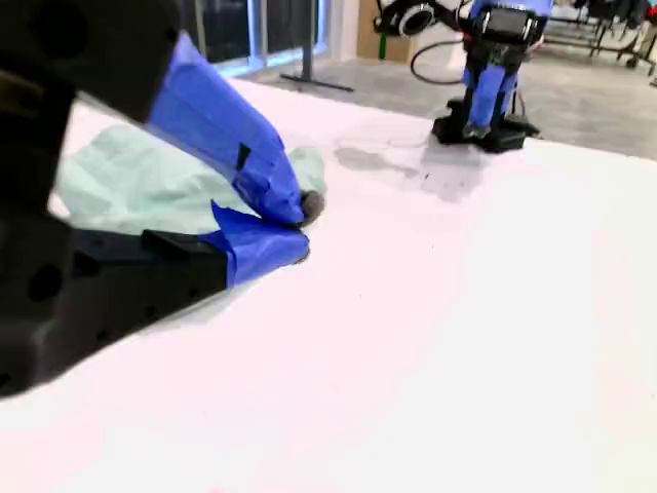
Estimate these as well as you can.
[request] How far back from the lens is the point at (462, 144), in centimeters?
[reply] Close to 45.6 cm.
